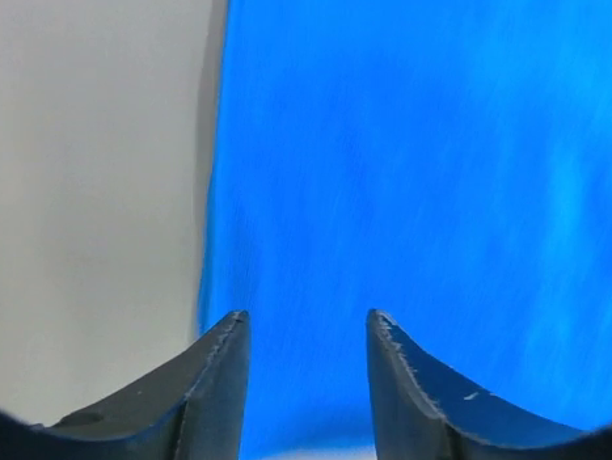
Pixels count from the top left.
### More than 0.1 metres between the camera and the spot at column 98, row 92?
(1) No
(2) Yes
2

